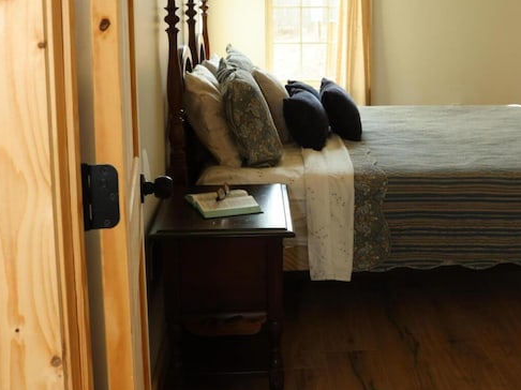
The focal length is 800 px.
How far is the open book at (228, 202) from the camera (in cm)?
292.0
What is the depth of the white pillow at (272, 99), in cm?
402.3
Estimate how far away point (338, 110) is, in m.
4.168
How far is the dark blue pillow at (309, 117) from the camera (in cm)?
386.9
